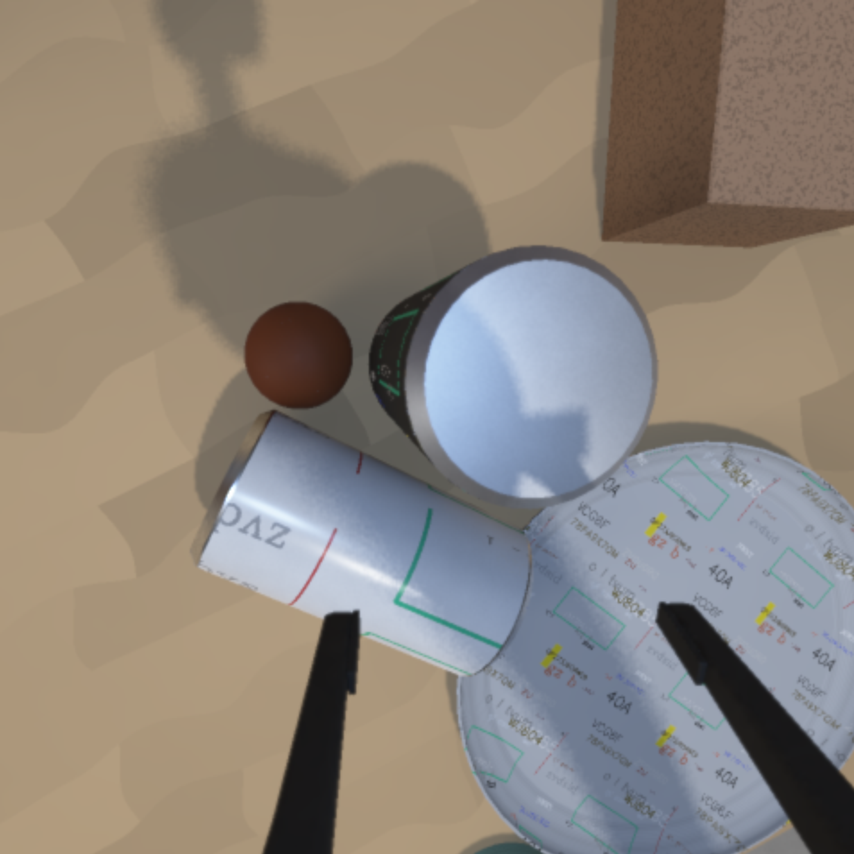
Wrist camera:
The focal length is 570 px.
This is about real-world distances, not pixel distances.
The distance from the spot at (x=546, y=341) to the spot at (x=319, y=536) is 10.3 centimeters.
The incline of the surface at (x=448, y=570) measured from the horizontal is 22°.
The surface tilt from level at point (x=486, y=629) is 3°.
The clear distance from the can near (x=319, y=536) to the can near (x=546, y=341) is 1.4 centimeters.
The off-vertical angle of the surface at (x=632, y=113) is 0°.
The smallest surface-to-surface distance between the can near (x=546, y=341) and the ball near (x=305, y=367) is 0.8 centimeters.
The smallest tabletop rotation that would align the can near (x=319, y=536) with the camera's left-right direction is 28°.
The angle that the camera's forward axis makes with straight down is 13°.
